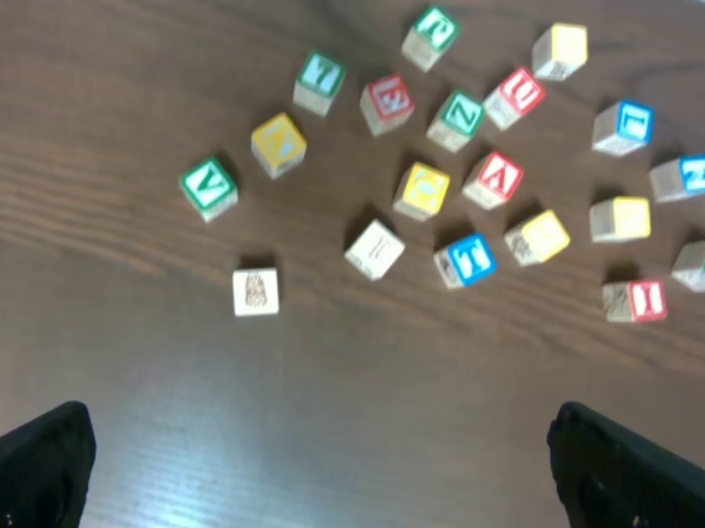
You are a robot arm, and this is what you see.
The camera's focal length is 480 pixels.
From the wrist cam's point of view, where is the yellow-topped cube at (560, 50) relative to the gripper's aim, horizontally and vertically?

Adjust 19.6 cm right and 5.9 cm up.

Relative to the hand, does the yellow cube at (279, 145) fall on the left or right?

Left.

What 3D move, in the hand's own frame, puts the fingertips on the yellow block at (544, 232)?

Move 17.3 cm right, 6.6 cm down and 26.7 cm forward.

